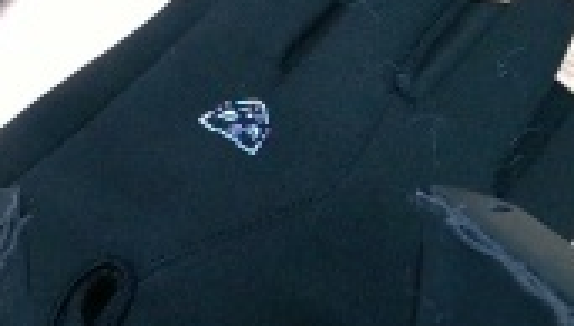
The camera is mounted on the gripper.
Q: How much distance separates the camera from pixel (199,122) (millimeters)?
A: That's 143 millimeters.
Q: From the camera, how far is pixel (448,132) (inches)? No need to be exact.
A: Maybe 6 inches.
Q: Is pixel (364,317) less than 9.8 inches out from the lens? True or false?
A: True
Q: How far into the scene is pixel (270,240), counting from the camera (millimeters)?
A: The depth is 127 millimeters.
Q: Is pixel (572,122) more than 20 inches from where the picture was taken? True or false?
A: False
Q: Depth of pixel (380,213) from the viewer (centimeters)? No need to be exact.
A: The depth is 13 centimeters.
